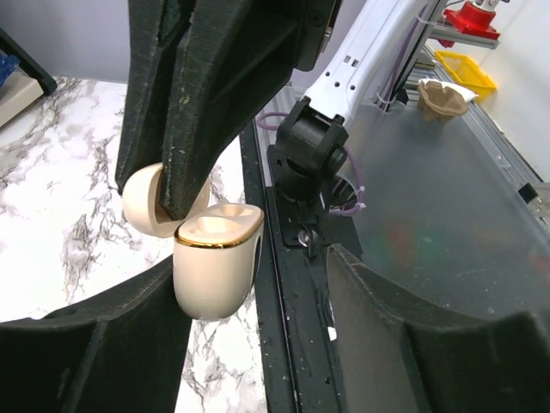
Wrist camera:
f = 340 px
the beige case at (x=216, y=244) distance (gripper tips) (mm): 59
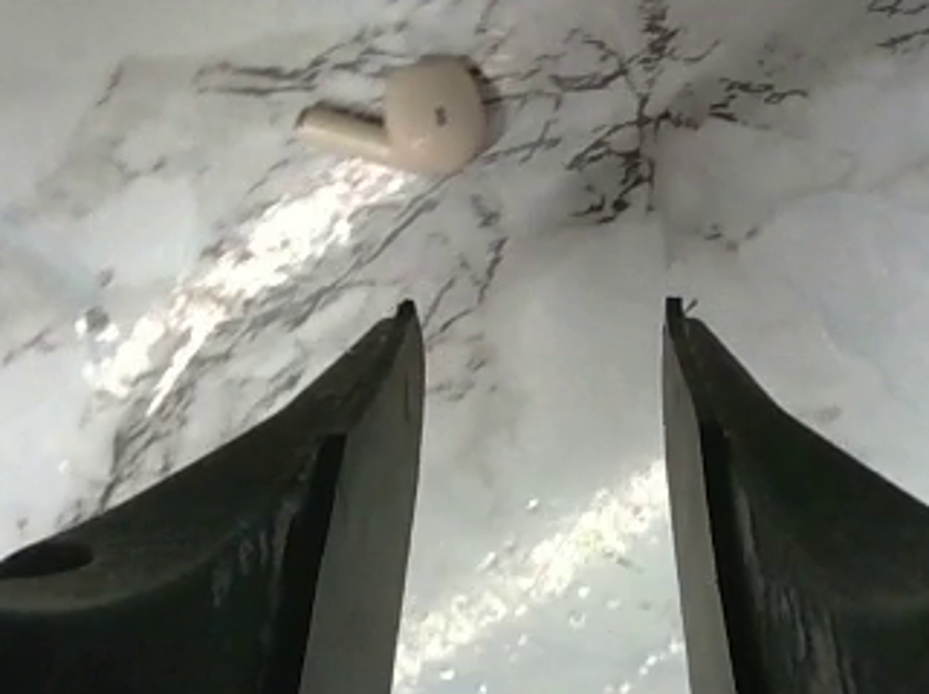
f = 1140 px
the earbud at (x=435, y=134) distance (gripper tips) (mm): 42
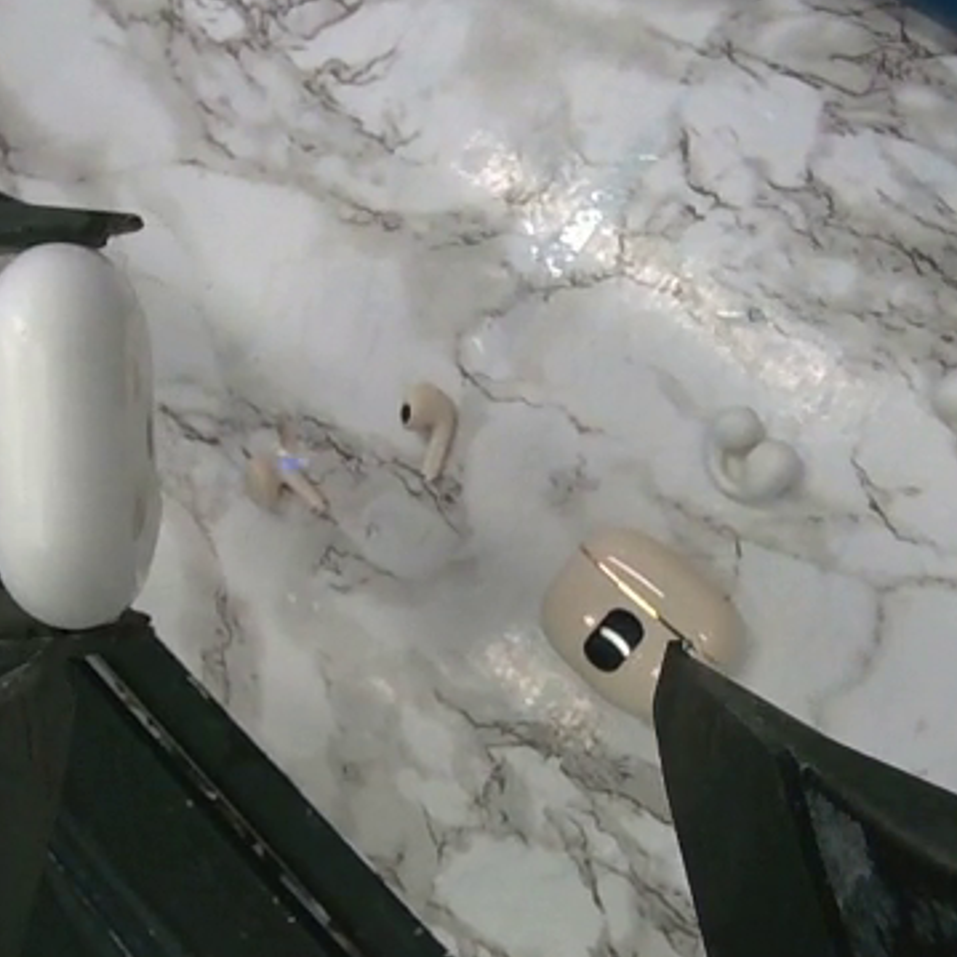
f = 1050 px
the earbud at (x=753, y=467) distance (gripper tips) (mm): 181
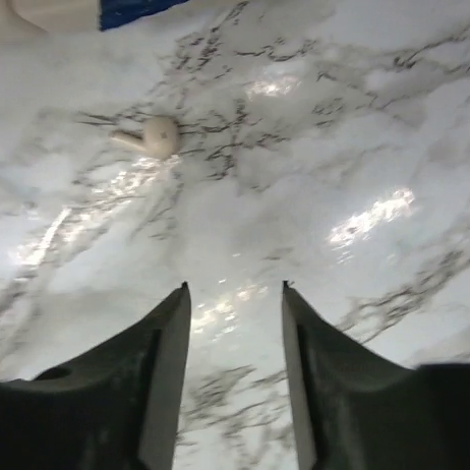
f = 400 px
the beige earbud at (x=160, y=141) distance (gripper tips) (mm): 77
